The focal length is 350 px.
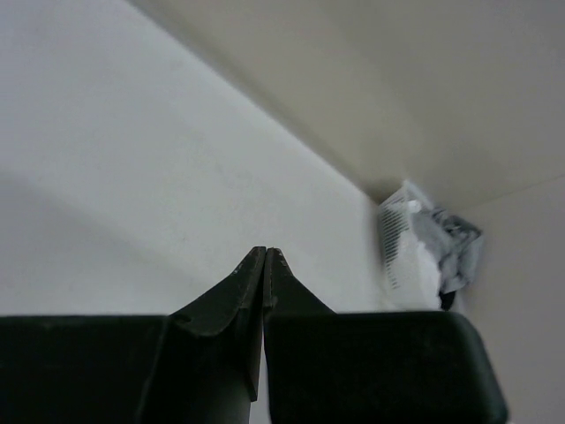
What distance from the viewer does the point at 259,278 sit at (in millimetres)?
105

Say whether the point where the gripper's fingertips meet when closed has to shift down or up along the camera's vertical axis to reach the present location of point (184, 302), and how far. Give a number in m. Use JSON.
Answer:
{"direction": "down", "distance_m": 0.094}

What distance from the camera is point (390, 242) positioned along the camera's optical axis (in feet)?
2.890

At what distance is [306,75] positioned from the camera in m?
0.685

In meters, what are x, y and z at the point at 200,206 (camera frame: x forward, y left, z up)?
(0.514, 0.112, 0.016)

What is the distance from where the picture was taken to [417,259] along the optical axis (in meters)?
0.825

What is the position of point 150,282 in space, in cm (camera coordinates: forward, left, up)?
(42.0, 15.3, -8.0)

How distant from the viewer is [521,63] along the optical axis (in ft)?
1.982

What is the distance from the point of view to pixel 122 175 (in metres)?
0.439

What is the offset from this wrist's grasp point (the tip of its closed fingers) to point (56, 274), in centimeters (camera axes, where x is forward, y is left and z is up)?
(20.2, 22.1, -4.3)

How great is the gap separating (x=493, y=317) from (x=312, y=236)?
0.535 metres

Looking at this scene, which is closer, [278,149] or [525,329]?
[278,149]

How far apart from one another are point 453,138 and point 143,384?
0.882m

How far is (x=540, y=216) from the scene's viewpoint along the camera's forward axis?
2.801 feet

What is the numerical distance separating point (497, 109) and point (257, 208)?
1.758 feet

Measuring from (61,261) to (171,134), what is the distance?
0.800 feet

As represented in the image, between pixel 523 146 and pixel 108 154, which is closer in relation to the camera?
pixel 108 154

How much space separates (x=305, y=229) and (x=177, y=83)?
1.135ft

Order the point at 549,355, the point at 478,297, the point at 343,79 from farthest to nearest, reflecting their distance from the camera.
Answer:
1. the point at 478,297
2. the point at 549,355
3. the point at 343,79

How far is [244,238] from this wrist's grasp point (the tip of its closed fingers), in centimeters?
40.8

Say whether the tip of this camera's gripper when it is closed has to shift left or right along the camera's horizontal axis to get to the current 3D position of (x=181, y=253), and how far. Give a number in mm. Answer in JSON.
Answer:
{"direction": "left", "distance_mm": 123}

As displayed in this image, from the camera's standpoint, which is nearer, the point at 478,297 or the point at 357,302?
the point at 357,302

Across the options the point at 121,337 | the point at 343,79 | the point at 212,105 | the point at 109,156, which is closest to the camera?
the point at 121,337

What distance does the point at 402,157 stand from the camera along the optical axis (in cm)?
86.1

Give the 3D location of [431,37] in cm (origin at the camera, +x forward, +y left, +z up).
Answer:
(58.8, -26.8, 30.9)

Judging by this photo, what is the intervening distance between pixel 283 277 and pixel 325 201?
2.192 feet

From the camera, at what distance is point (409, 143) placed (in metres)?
0.815
